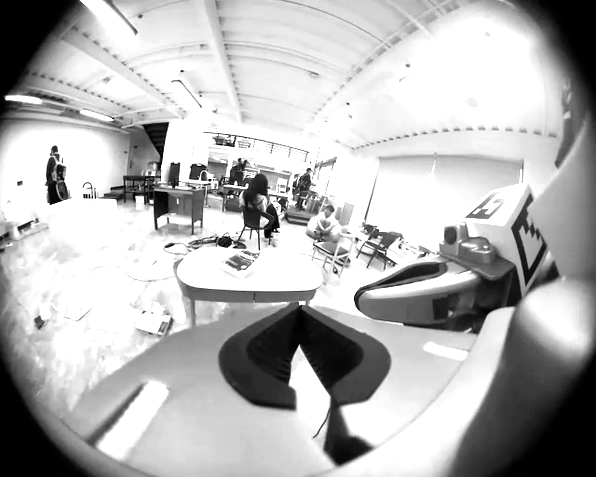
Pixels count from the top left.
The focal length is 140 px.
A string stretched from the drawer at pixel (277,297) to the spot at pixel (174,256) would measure 5 feet.
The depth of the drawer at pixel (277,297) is 3 feet.
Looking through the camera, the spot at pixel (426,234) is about 8 feet away.
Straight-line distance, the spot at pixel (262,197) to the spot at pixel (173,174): 13 feet.
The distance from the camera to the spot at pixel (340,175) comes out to 17 feet.
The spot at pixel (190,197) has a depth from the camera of 7 feet.
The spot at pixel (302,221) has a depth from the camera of 15 feet.
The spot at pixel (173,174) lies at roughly 11 feet from the camera.
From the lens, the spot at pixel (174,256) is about 5 feet away.
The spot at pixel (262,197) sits 6 feet from the camera.
